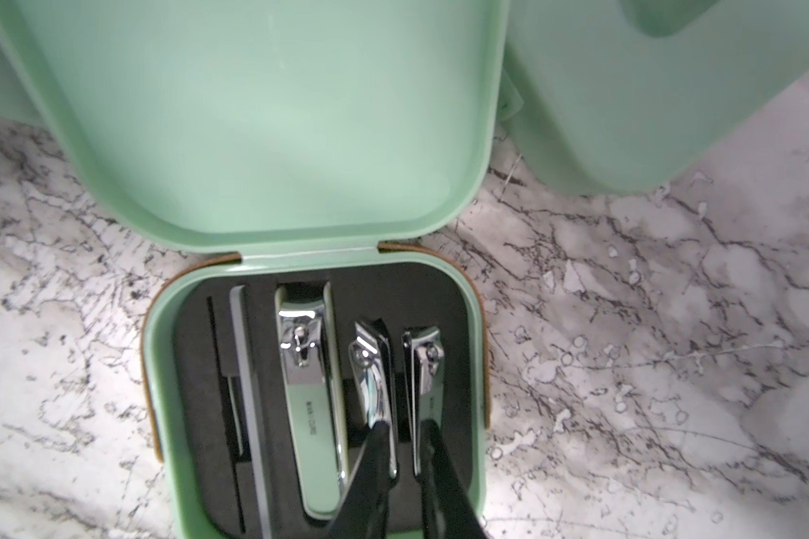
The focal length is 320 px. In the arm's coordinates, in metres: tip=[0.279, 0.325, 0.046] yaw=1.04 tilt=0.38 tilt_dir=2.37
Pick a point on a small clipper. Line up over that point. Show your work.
Small clipper: at (422, 343)
Spot straight below the gripper: (403, 406)
Gap right in the picture ≈ 0.006 m
Gap up in the picture ≈ 0.023 m
Picture right, in the arm's axes = (cos(yaw), sin(yaw)) = (cos(1.04), sin(1.04)) = (0.506, 0.862)
Picture up, in the arm's axes = (-sin(yaw), cos(yaw)) = (-0.862, 0.506)
Move = gap right × picture right + gap up × picture up = 0.006 × (0.506, 0.862) + 0.023 × (-0.862, 0.506) = (-0.017, 0.017) m
Goal = tip + move = (0.279, 0.325) + (-0.017, 0.017) = (0.262, 0.342) m
Length of the move = √((-0.017)² + 0.017²) = 0.024 m
Lined up before the move (within 0.02 m)? 0.024 ≥ 0.02, so no
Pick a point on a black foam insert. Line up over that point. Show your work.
Black foam insert: at (406, 293)
Spot straight below the gripper: (403, 406)
Gap right in the picture ≈ 0.000 m
Gap up in the picture ≈ 0.039 m
Picture right, in the arm's axes = (cos(yaw), sin(yaw)) = (cos(1.04), sin(1.04)) = (0.506, 0.862)
Picture up, in the arm's axes = (-sin(yaw), cos(yaw)) = (-0.862, 0.506)
Move = gap right × picture right + gap up × picture up = 0.000 × (0.506, 0.862) + 0.039 × (-0.862, 0.506) = (-0.034, 0.020) m
Goal = tip + move = (0.279, 0.325) + (-0.034, 0.020) = (0.245, 0.345) m
Length of the move = √((-0.034)² + 0.020²) = 0.039 m
Lined up before the move (within 0.02 m)? 0.039 ≥ 0.02, so no
